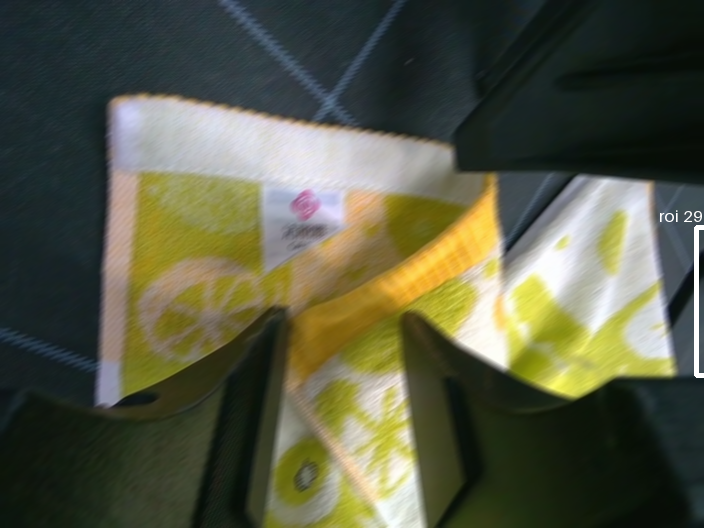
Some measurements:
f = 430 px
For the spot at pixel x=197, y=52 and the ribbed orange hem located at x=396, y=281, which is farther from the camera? The ribbed orange hem located at x=396, y=281
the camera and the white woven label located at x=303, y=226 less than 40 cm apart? Yes
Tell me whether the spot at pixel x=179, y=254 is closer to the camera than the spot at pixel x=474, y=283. Yes
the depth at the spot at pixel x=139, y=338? 13.0 cm
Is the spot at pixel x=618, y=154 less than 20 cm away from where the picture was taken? Yes
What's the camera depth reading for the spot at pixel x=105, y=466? 4.5 cm
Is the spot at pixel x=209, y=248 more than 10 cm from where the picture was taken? Yes
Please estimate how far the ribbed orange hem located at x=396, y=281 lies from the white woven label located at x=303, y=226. 3.7 cm
